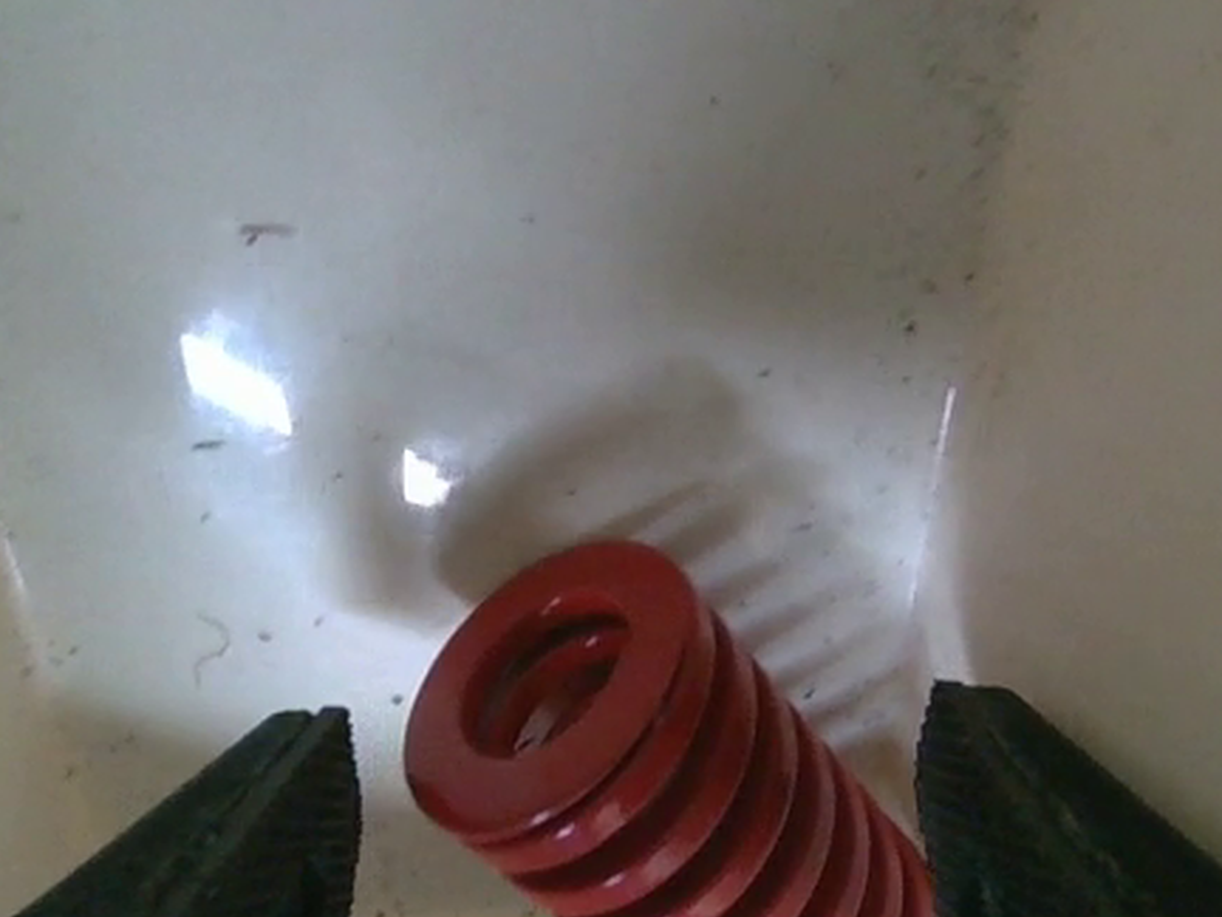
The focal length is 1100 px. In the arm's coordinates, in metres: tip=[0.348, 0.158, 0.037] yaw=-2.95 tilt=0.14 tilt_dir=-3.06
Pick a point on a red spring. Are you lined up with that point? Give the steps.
Red spring: pixel (603, 742)
Where the gripper would land: (621, 751)
Gap right in the image: about -0.001 m
Gap up in the image: about 0.008 m
Image right, in the arm's axes = (cos(yaw), sin(yaw)) = (cos(-2.95), sin(-2.95)) = (-0.982, -0.190)
Image up, in the arm's axes = (-sin(yaw), cos(yaw)) = (0.190, -0.982)
Move = gap right * image right + gap up * image up = -0.001 * (-0.982, -0.190) + 0.008 * (0.190, -0.982) = (0.003, -0.008) m
New position = tip + move = (0.348, 0.158) + (0.003, -0.008) = (0.351, 0.150) m
Distance to move = sqrt(0.003^2 + (-0.008)^2) = 0.009 m
Lined up (within 0.02 m)? 0.009 < 0.02, so yes
